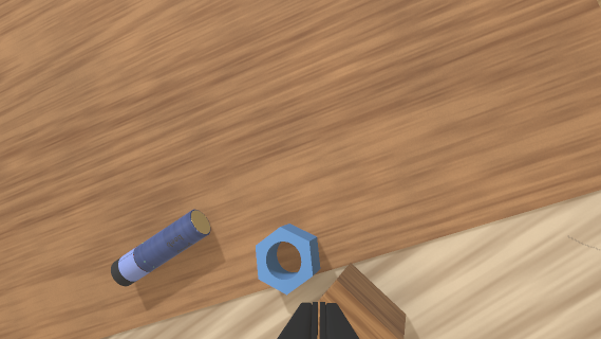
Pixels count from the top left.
Q: what's the side-to-side gap from the fingers to the battery at x=160, y=248
Reply in plain English.
A: Something like 9.6 centimetres left.
Q: How far does the camera sit from the nut at x=273, y=266? Reply in plain English.
A: Its depth is about 22.0 centimetres.
Q: Give me the side offset to the nut at x=273, y=266, measured from the fingertips. Reply in plain English.
A: Maybe 2.7 centimetres left.
Q: Q: how far are the fingertips from the cube at x=365, y=306? Reply in plain English.
A: approx 4.5 centimetres
Q: how far ahead along the gripper direction is the battery at x=160, y=248
Reply in plain English.
A: 9.1 centimetres forward.
Q: How far should the fingers shift up or down, in the wrist frame, to be in line with the battery at x=160, y=248? Reply in plain English.
A: Moving 0.3 centimetres up aligns it.
